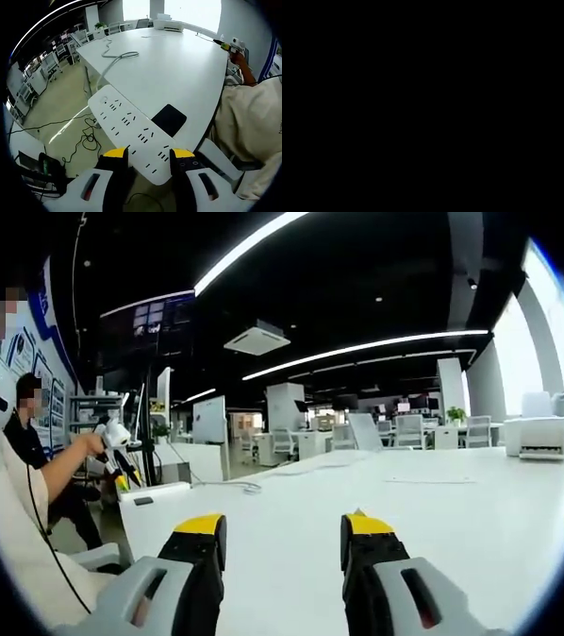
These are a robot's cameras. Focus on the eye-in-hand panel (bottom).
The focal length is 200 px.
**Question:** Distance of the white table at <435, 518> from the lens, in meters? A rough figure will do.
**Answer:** 0.24 meters.

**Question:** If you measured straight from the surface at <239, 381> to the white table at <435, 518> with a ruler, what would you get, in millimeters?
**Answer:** 4956 millimeters.

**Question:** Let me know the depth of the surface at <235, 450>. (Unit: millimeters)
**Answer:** 5110 millimeters.

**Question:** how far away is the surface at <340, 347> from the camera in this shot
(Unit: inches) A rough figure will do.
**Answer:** 158 inches.

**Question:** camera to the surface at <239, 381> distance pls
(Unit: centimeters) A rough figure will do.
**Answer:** 485 centimeters.

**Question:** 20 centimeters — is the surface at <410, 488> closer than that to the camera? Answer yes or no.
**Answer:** No.

